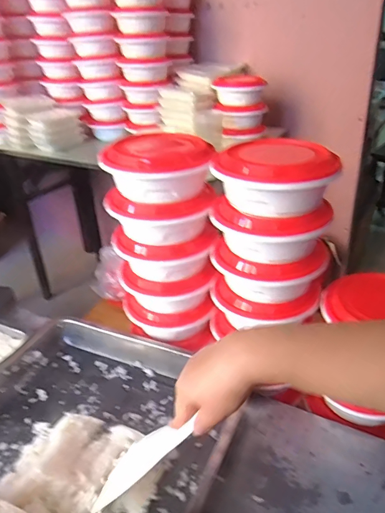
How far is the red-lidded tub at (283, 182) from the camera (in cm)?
52.8
